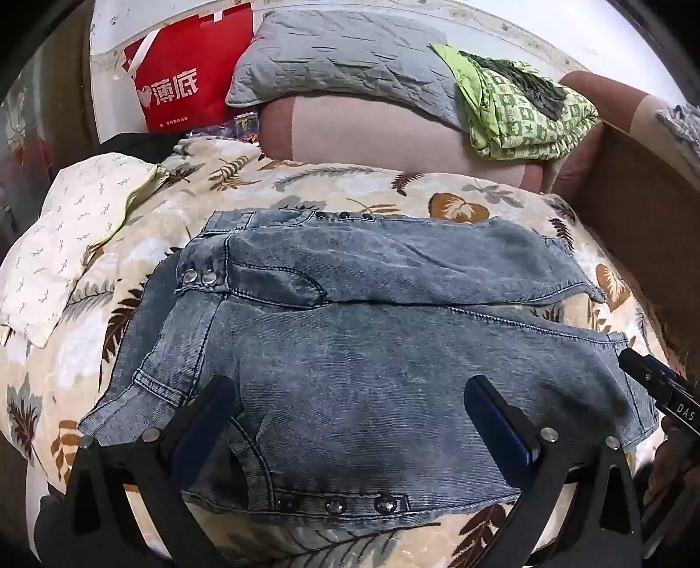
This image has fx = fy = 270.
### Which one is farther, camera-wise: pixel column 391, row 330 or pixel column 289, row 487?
pixel column 391, row 330

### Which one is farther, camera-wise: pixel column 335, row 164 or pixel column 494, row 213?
pixel column 335, row 164

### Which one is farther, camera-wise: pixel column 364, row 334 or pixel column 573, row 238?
pixel column 573, row 238

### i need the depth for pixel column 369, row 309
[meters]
0.243

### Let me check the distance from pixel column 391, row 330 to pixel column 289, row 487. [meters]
0.150

